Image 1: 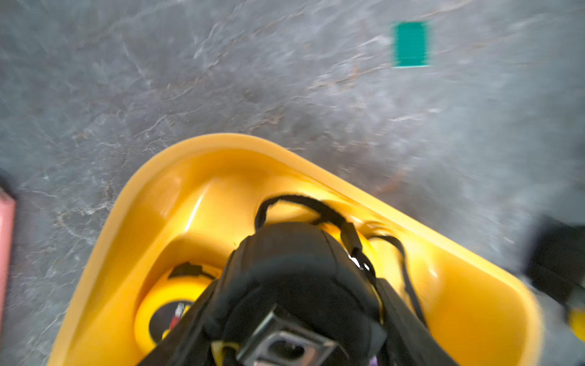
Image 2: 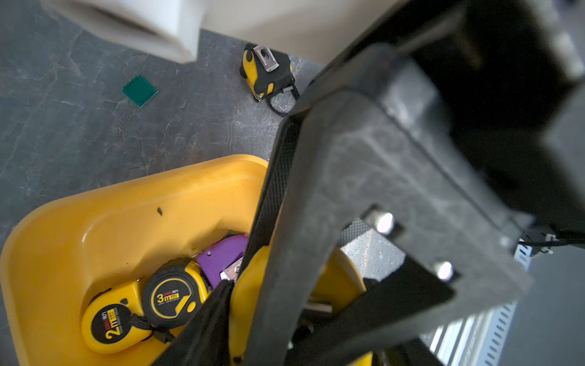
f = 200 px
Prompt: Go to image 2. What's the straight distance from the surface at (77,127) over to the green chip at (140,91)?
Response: 8 centimeters

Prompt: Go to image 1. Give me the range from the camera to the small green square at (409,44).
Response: 16 centimeters

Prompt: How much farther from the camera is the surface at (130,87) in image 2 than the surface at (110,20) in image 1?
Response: 13 centimeters

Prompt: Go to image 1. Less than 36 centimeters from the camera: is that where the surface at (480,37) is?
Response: yes

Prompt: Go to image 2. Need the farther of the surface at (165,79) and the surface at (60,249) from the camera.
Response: the surface at (165,79)

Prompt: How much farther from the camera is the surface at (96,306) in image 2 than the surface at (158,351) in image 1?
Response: 15 centimeters

